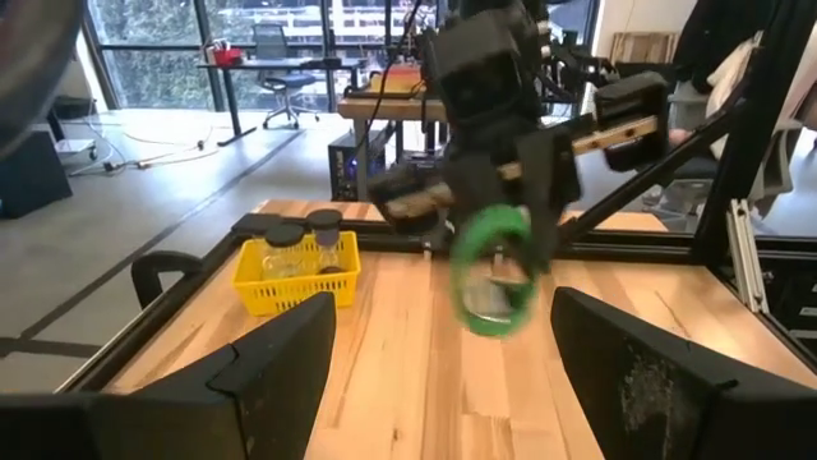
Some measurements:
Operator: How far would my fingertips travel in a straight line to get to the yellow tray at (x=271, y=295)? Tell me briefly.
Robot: Estimated at 43.6 centimetres.
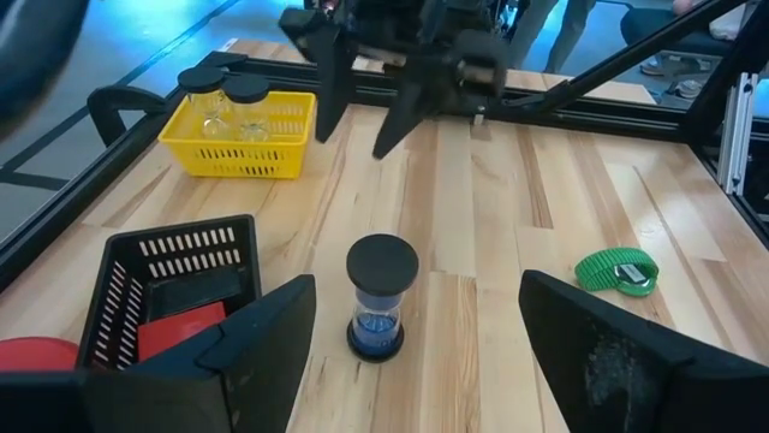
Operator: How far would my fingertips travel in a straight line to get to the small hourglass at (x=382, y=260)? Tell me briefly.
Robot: Estimated at 14.0 centimetres.
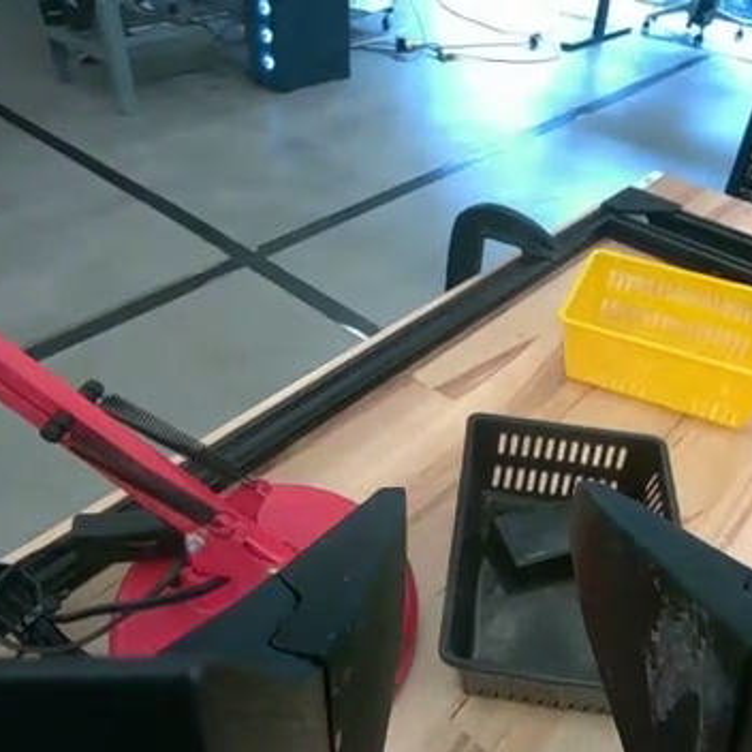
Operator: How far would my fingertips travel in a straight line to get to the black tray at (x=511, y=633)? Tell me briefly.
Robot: Estimated at 26.5 centimetres.
